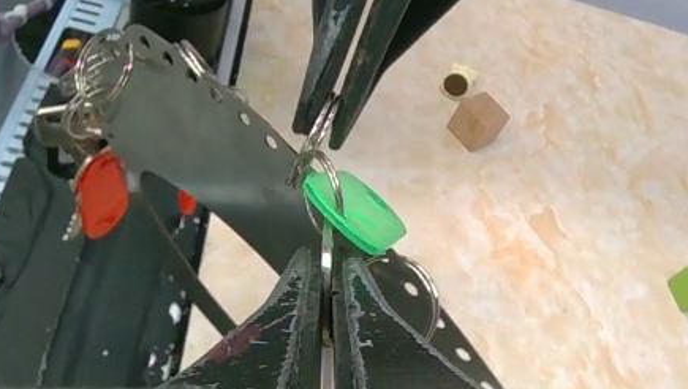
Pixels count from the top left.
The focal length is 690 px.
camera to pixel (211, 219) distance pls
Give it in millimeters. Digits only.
427
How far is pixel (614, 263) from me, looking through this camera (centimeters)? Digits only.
50.6
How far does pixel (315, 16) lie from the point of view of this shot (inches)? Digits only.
6.5
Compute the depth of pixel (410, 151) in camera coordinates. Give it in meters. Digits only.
0.514
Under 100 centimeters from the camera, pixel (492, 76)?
yes
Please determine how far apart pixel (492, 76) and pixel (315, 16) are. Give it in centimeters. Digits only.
46.3
